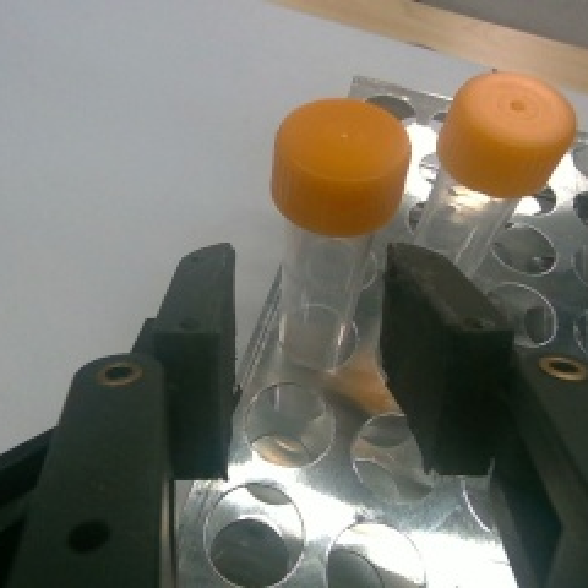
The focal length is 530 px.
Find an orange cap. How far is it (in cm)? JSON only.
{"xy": [341, 140], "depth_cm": 7.9}
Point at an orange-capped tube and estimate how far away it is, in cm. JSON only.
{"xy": [508, 128], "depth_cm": 8.6}
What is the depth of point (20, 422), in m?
0.183
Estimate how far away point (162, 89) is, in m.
0.293
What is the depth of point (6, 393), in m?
0.188
